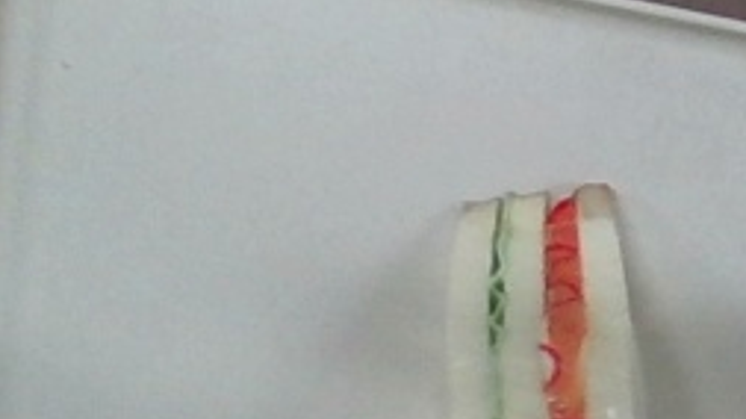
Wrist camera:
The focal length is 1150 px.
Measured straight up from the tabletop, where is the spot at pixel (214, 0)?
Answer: 0.0 cm
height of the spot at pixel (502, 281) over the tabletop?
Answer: 1.9 cm
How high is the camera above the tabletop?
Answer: 35.1 cm
